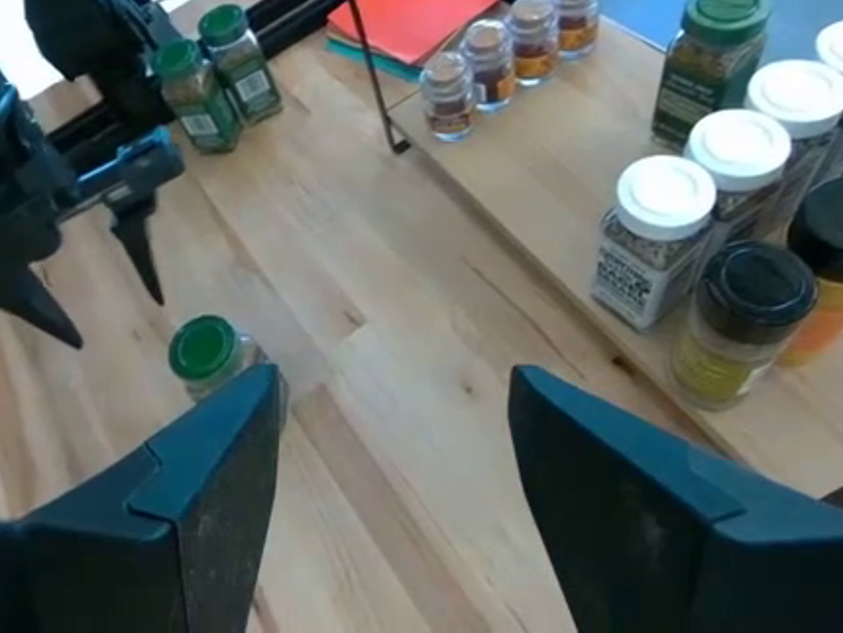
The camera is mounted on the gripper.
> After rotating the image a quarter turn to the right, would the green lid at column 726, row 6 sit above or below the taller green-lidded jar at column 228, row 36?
below
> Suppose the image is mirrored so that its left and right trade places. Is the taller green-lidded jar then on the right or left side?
right
